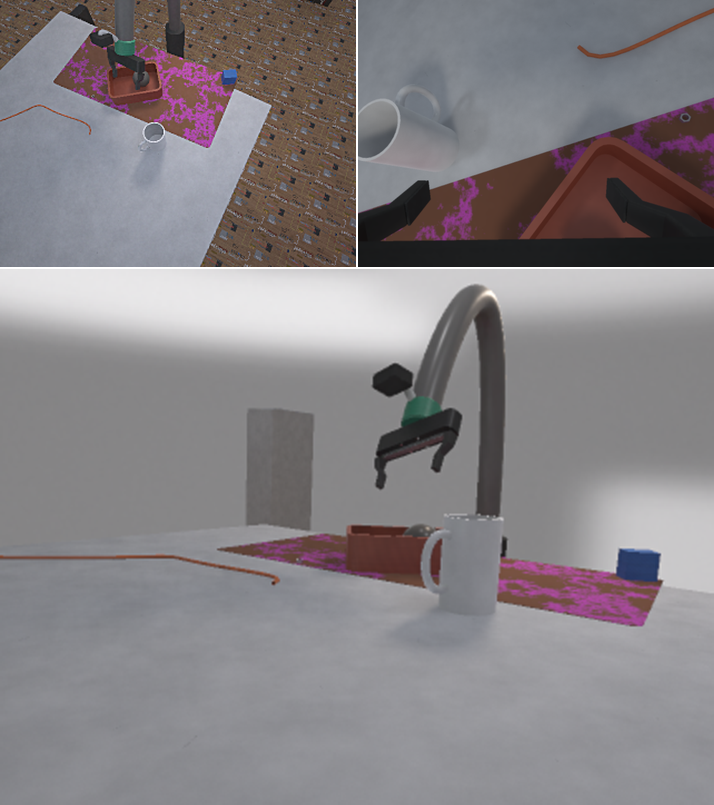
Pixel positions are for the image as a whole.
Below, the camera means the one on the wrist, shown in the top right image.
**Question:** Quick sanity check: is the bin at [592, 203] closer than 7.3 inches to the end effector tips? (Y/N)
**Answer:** Y

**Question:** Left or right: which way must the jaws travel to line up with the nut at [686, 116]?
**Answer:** right

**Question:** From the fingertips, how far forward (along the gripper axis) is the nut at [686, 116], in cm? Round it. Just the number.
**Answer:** 12

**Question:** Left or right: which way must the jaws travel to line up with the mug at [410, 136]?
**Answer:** left

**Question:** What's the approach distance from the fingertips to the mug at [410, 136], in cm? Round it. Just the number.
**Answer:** 11

